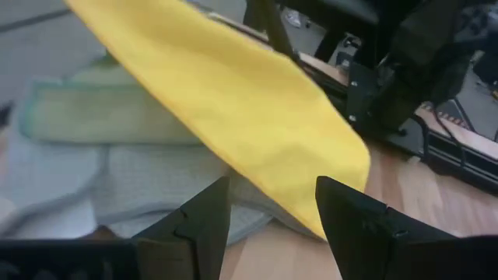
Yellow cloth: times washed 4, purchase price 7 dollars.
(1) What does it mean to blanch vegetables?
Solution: Boil briefly, then chill in ice water
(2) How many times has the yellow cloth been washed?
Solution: 4 times
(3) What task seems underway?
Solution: Handling or folding cloths
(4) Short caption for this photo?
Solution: Gripper above colorful cloths on a table
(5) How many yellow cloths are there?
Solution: There is one yellow cloth.
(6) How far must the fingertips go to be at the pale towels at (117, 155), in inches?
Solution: 5.9
